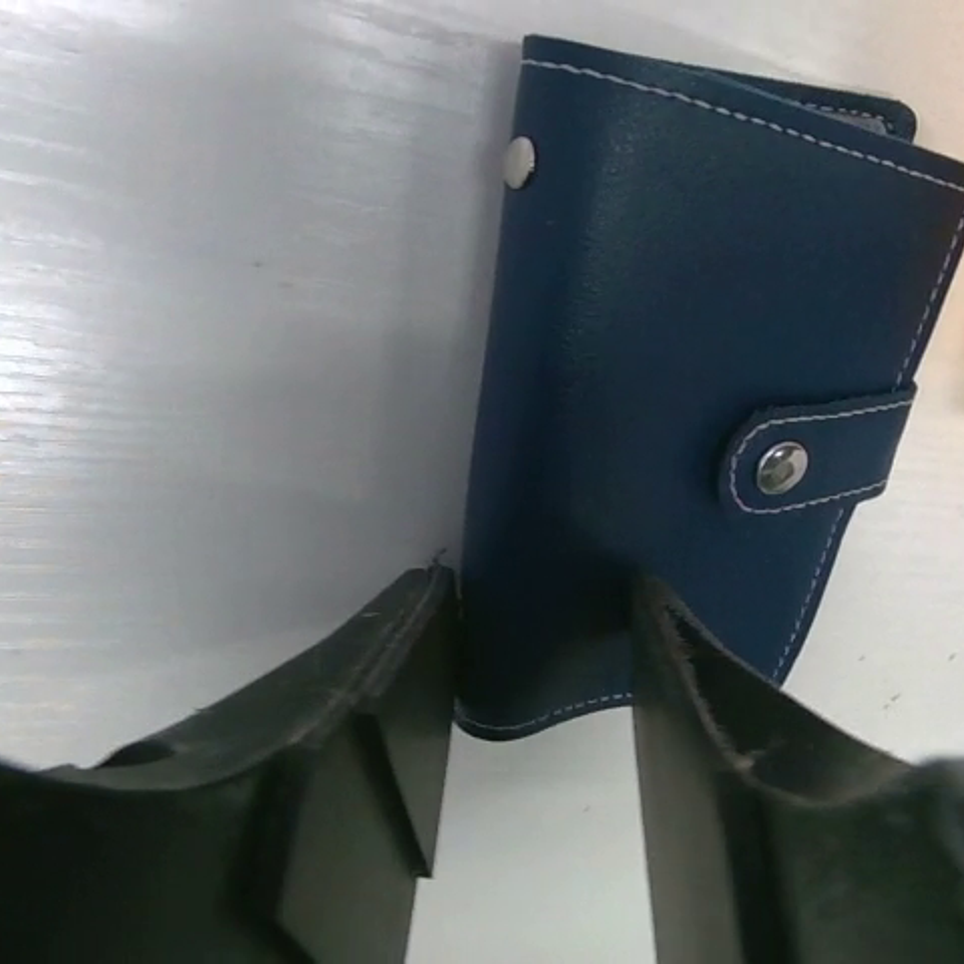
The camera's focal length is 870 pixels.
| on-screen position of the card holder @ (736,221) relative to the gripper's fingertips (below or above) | above |
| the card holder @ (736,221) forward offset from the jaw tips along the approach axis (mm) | 25 |
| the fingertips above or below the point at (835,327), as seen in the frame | below |
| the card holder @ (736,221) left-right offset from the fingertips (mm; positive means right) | 28 |
